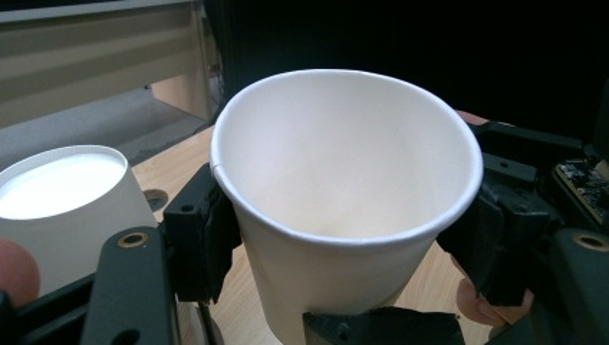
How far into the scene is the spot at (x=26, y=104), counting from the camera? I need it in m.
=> 1.175
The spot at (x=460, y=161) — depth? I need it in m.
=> 0.077
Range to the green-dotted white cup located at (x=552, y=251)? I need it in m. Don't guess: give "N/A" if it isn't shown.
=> N/A
